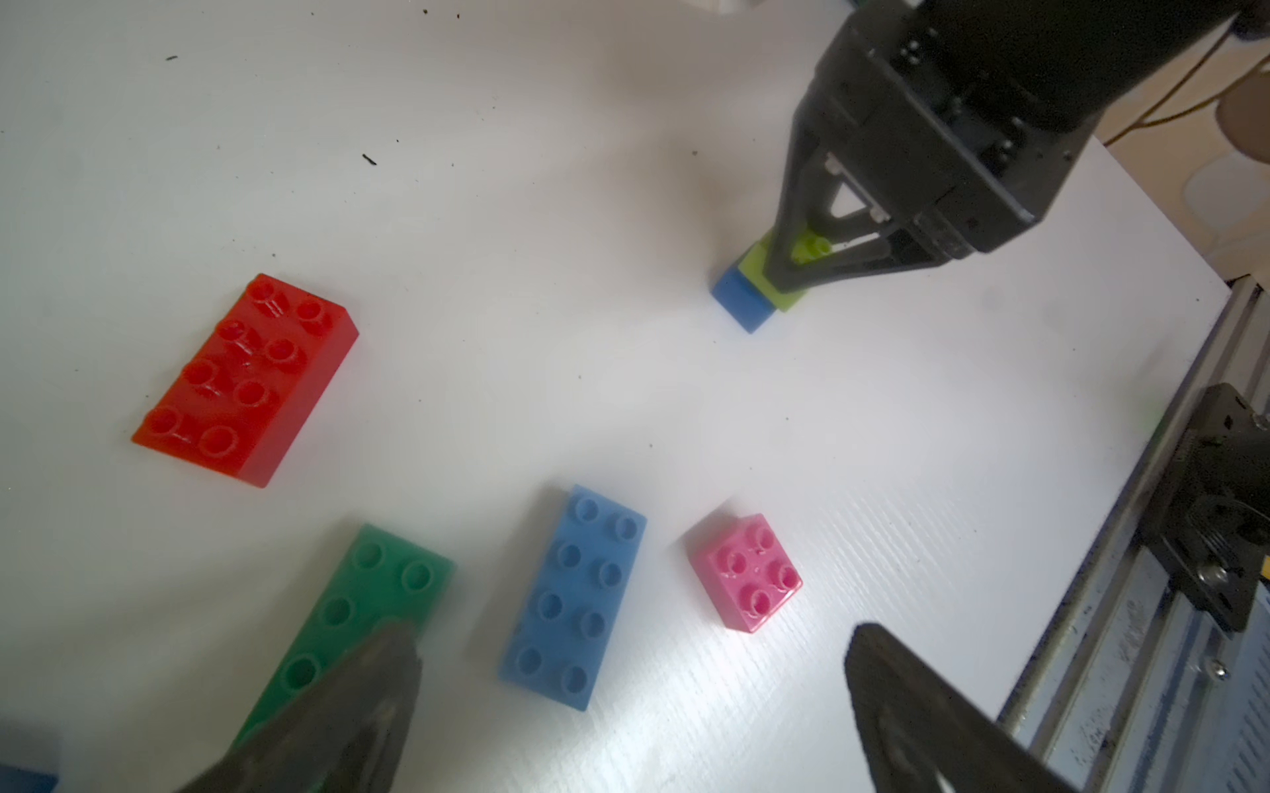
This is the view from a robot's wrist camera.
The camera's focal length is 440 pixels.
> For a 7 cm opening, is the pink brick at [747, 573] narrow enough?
Yes.
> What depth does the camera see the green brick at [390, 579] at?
14.0 cm.
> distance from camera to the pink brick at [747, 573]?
17.6 cm.
